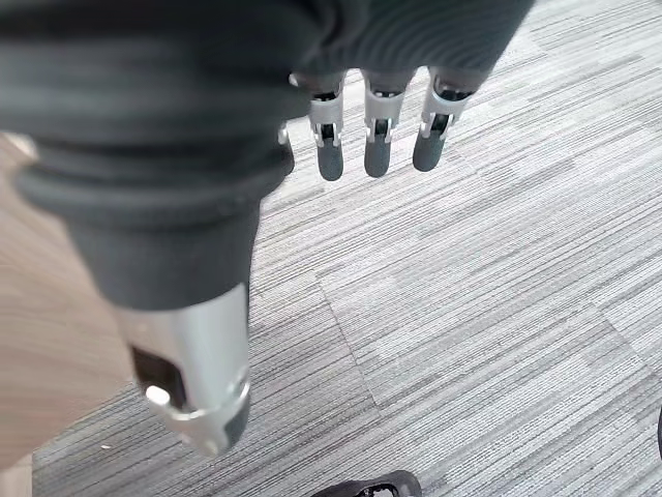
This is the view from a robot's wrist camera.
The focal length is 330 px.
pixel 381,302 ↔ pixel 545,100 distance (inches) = 25
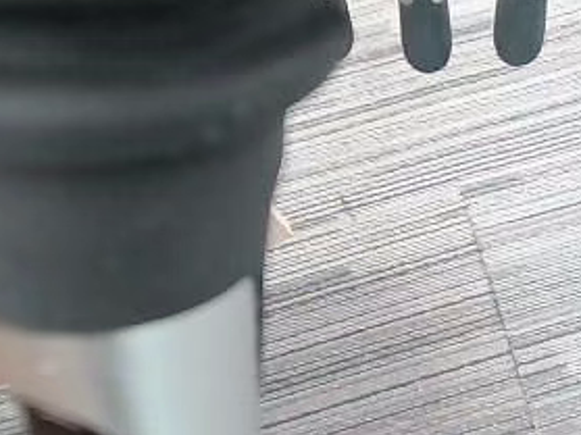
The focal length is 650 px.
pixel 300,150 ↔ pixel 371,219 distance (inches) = 4
